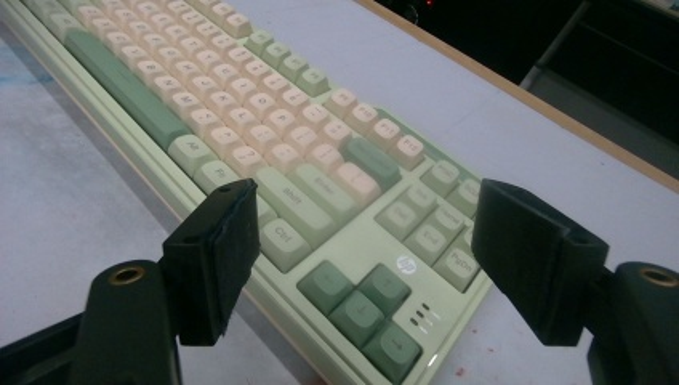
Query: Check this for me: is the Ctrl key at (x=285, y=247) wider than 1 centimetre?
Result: yes
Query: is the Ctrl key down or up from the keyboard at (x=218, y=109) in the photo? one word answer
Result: down
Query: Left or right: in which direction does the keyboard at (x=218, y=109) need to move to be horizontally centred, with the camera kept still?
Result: right
